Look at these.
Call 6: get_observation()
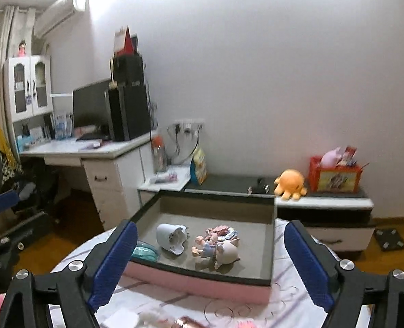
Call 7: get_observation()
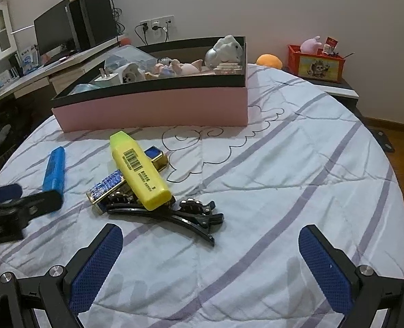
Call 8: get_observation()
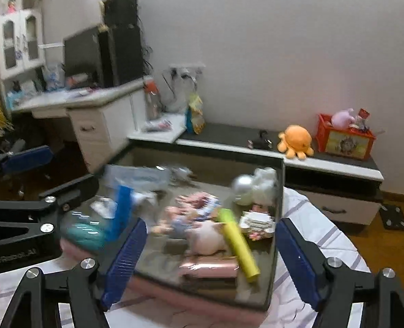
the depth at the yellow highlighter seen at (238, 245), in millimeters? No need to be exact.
217 mm.

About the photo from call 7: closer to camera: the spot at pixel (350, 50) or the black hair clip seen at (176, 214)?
The black hair clip seen at (176, 214).

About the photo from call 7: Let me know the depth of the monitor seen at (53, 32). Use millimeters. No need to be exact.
1067 mm.

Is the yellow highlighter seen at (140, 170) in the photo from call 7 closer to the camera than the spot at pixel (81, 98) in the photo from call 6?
Yes.

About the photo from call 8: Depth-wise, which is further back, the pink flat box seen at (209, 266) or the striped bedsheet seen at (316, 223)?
The striped bedsheet.

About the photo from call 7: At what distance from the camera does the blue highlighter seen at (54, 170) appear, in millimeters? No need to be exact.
183 mm.

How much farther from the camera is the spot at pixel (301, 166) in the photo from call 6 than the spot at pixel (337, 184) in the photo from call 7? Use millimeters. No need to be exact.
1169 mm.

